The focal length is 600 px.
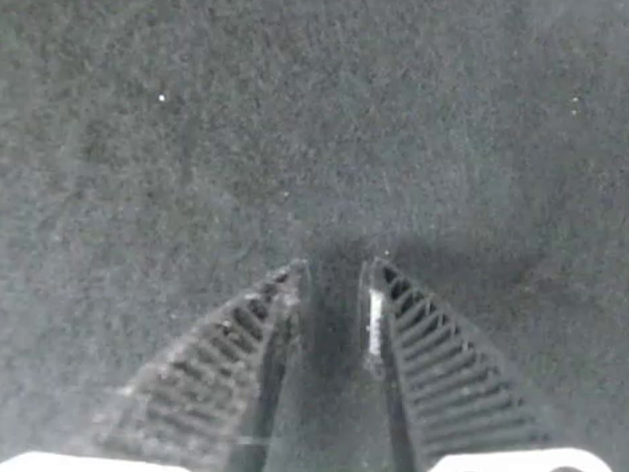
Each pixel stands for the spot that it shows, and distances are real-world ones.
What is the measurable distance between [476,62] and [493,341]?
7.0 centimetres

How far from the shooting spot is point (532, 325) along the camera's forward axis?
15.0 cm

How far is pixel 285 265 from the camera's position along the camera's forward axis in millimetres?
140

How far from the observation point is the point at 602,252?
0.503 feet

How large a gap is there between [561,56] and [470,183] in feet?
0.137

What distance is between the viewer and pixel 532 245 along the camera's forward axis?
0.493 feet

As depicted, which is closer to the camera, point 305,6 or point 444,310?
point 444,310

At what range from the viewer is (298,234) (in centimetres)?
14.1

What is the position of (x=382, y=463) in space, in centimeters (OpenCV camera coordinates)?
(1.6, 5.3, 14.4)

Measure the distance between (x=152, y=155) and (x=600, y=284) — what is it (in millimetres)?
115

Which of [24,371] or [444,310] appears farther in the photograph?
[24,371]

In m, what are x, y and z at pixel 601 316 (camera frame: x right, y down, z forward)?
(0.074, 0.021, 0.153)

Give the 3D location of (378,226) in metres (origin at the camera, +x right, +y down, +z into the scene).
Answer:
(0.015, -0.002, 0.144)

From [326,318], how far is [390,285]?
0.085 feet

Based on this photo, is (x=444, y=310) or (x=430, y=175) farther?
(x=430, y=175)

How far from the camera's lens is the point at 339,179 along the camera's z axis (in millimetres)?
142

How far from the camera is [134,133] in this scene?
136mm

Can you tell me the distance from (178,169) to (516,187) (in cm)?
8.2

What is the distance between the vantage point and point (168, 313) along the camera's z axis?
0.137 meters

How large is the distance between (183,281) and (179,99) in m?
0.041

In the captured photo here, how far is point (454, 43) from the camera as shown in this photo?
0.146 metres
